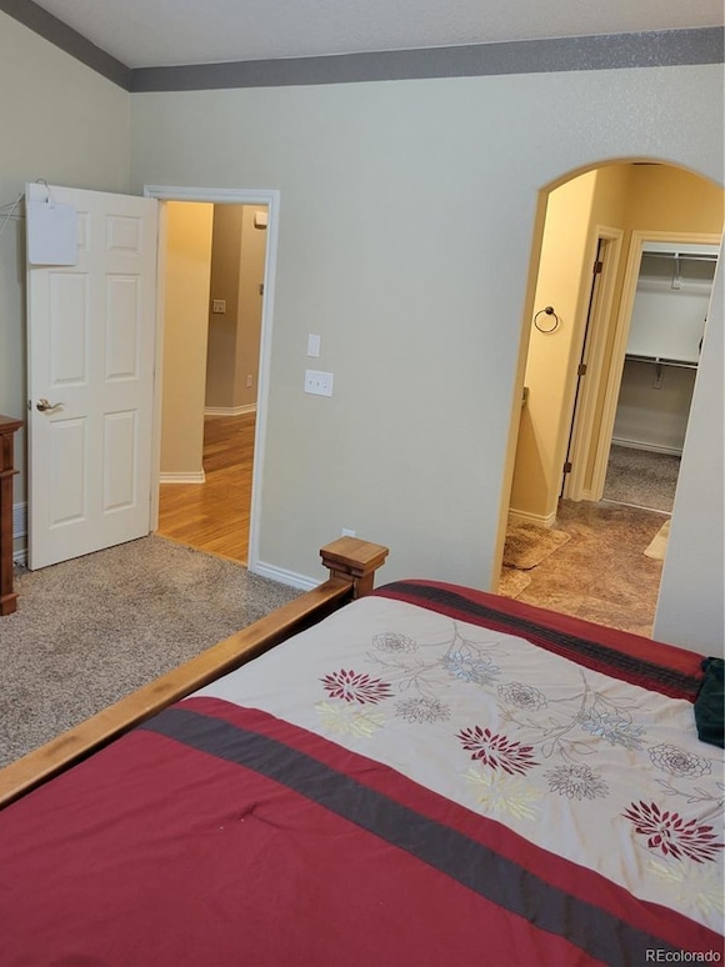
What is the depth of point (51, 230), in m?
3.68
